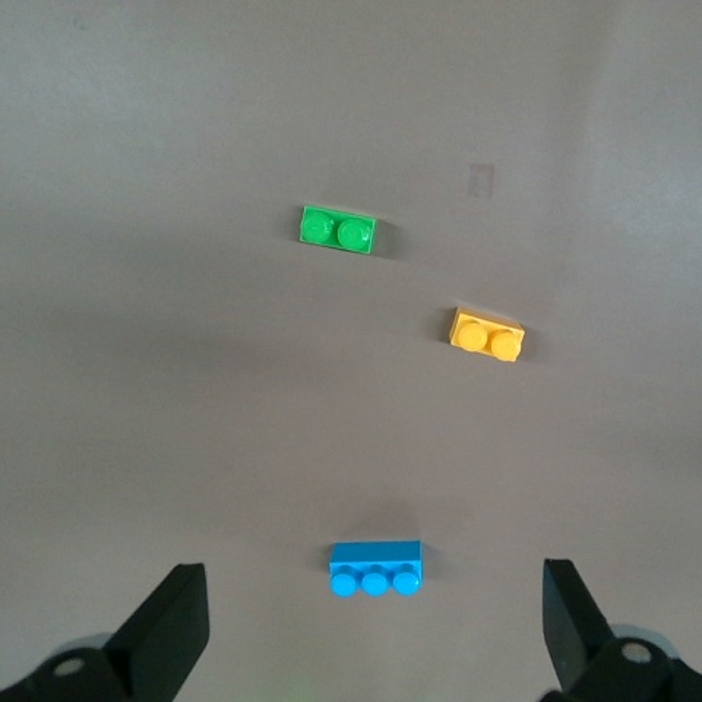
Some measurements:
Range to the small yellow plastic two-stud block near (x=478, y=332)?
51.1 cm.
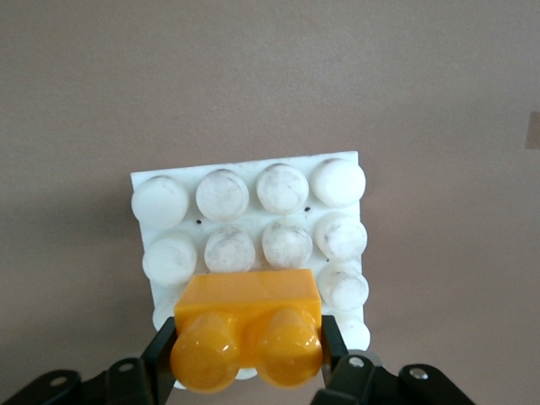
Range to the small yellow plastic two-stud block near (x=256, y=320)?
13.6 cm.
